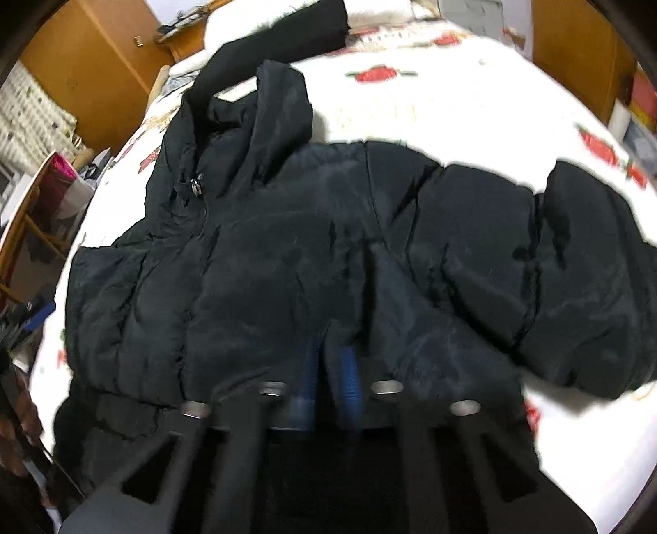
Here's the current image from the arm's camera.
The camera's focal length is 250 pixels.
est. distance the spot at pixel (x=390, y=81) to the spot at pixel (x=217, y=351) (centimeters)	45.3
farther object (the spot at pixel (x=523, y=350) | the spot at pixel (x=226, y=351))	spot at pixel (x=226, y=351)
distance camera to the spot at pixel (x=331, y=340) (centimeters)	11.9
the spot at pixel (x=284, y=207) distance to camera (centimeters)	18.2
Distance (the spot at pixel (x=226, y=351), the spot at pixel (x=367, y=295)) (centimeters)	8.2
less depth (the spot at pixel (x=217, y=351) vs the spot at pixel (x=390, y=81))	spot at pixel (x=217, y=351)
the spot at pixel (x=367, y=295) camera depth (centimeters)	13.3
